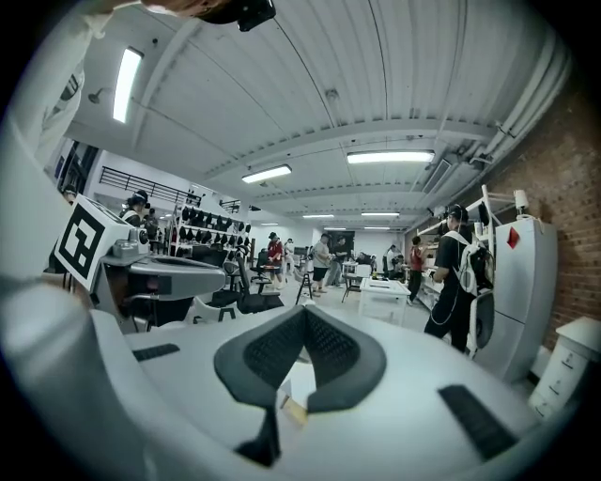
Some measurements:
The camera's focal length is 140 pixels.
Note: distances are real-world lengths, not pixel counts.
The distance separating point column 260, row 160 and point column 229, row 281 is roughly 83 in.
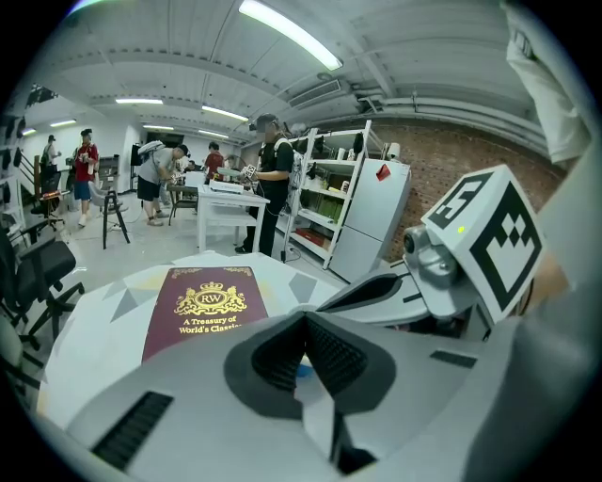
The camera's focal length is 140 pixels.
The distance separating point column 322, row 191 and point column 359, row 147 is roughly 30 in.
